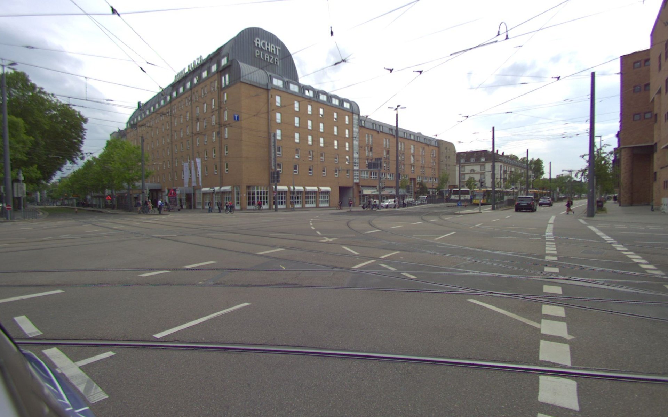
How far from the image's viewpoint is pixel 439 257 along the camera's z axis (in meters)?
9.57

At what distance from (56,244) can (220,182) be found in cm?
4441

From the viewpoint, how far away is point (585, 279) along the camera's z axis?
659 cm

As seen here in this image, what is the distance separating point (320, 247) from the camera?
12.3 m

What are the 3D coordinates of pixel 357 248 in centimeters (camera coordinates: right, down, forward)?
(98, 135, 1173)

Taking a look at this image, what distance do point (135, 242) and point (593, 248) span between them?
17.1 meters

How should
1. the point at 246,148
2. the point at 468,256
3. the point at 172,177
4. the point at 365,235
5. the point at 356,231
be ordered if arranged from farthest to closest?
1. the point at 172,177
2. the point at 246,148
3. the point at 356,231
4. the point at 365,235
5. the point at 468,256

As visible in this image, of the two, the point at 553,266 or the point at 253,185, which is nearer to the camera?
the point at 553,266

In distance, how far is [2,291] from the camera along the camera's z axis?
21.8 ft

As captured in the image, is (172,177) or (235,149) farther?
(172,177)

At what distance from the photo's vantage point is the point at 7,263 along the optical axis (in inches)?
384

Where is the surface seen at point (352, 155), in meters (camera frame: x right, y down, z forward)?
(5.25, -10.98, 75.16)

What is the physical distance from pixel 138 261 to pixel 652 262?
517 inches

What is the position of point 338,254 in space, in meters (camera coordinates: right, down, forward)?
(0.27, 1.38, 10.35)

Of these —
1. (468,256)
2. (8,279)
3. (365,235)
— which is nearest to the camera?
(8,279)

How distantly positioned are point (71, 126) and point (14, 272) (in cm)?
6010

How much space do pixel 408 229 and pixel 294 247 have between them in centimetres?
936

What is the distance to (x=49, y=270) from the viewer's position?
8.71 m

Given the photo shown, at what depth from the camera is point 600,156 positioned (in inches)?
1401

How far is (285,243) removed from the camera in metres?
13.7

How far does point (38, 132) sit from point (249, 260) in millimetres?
60750

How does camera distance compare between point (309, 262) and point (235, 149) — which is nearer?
point (309, 262)

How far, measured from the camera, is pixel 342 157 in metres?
72.4
